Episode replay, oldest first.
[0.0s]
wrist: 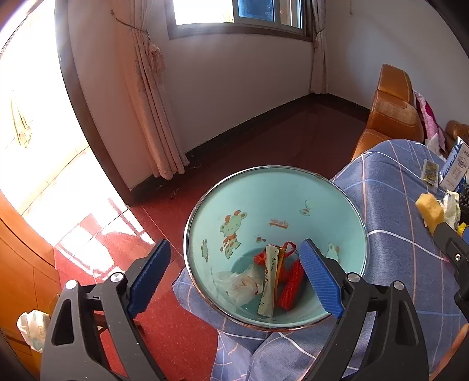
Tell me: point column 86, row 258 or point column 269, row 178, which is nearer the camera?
point column 269, row 178
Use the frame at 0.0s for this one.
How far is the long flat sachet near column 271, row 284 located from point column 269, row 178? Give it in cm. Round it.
21
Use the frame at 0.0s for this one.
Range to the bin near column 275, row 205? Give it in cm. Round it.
31
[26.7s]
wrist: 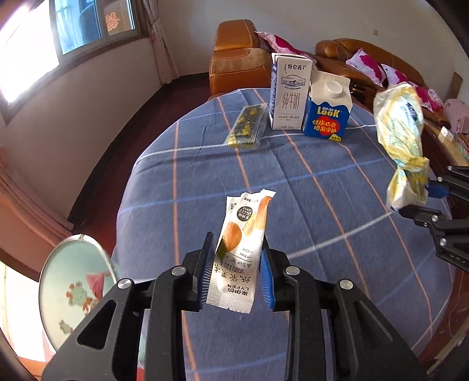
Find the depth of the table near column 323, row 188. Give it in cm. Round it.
21
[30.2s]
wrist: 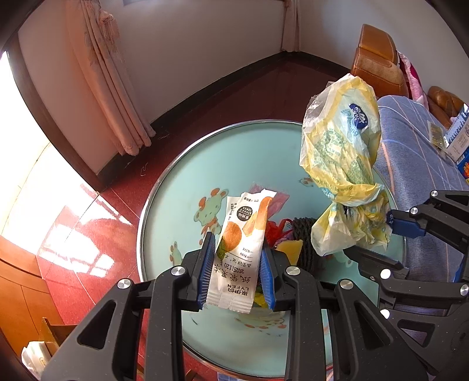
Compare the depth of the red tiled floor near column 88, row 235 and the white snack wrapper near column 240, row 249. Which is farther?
red tiled floor
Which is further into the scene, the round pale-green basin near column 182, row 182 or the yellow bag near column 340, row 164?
round pale-green basin
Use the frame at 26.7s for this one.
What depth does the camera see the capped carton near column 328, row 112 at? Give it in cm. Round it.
24
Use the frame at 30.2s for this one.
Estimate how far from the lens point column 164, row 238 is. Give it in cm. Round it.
13
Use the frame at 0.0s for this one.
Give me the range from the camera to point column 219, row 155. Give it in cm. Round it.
131
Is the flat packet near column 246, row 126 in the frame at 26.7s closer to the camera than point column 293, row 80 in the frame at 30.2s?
Yep
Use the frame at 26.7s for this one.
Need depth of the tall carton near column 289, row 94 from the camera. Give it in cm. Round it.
24
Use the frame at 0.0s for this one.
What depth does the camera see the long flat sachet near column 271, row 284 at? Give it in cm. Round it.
32
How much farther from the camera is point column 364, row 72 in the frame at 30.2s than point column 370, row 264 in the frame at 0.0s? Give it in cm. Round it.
48
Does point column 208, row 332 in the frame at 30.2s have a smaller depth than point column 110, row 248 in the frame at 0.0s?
Yep
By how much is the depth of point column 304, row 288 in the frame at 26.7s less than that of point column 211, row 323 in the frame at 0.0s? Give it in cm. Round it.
24
